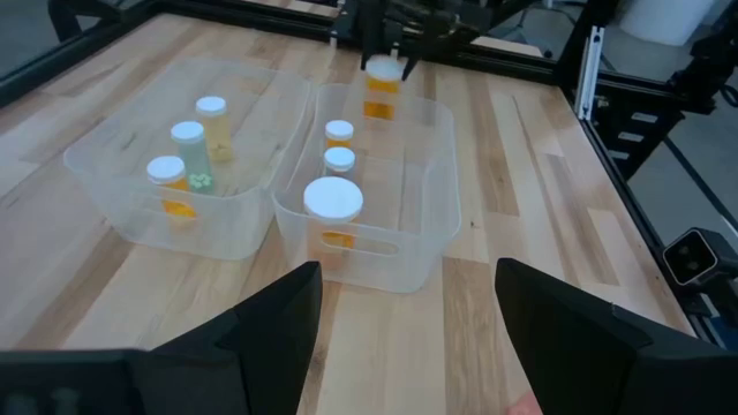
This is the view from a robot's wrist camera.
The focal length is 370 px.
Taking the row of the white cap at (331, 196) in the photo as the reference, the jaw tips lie below it.
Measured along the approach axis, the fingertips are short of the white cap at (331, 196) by 174 mm.
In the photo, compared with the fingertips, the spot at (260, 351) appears lower.
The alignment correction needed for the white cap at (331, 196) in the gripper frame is 42 mm left and 31 mm down.
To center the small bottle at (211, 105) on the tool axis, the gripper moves 165 mm left and 29 mm up.
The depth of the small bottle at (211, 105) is 356 mm.
